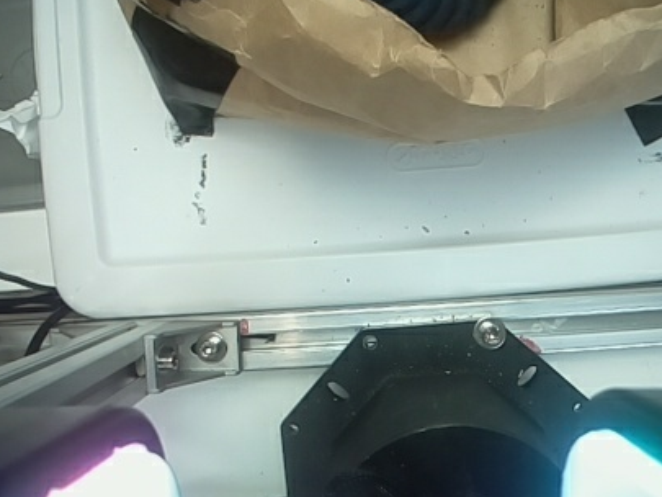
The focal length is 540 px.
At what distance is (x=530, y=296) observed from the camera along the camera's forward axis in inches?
11.22

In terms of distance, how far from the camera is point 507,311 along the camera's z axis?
0.928ft

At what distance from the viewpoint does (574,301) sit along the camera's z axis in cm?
28.0

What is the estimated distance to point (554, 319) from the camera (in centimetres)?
28.1

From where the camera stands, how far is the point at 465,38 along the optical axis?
0.275 m

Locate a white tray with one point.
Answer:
[471,213]

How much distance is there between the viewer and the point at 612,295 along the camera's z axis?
0.279 metres

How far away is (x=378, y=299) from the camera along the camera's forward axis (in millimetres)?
292

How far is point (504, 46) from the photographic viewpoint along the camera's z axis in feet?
0.896
